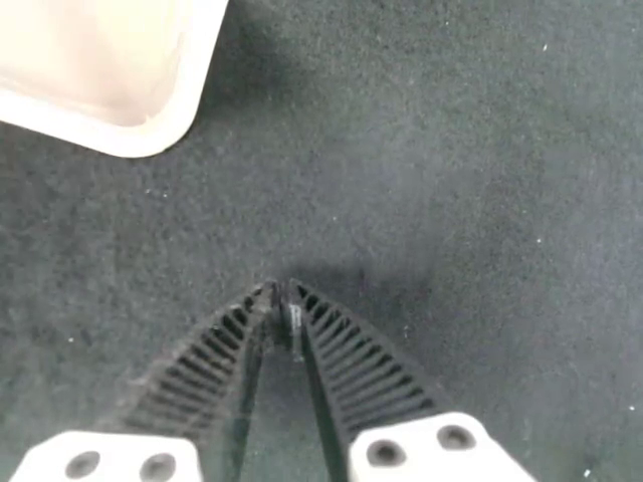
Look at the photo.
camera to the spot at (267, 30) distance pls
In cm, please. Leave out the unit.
13.7
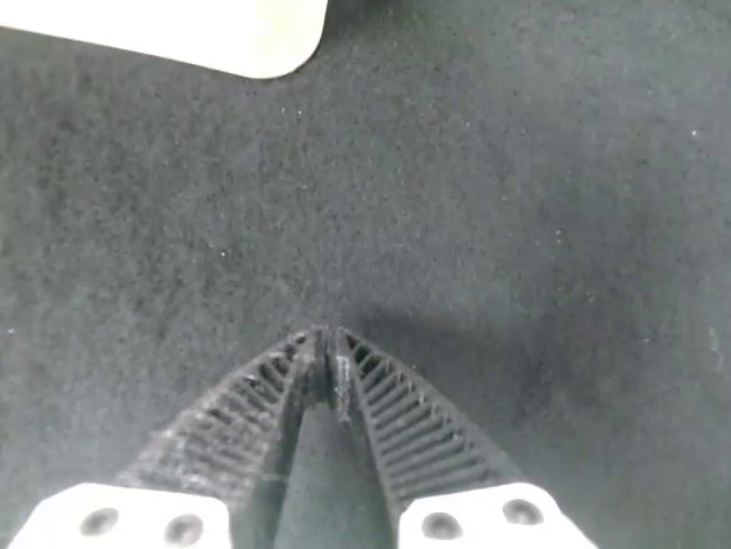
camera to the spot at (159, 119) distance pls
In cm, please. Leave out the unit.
16.9
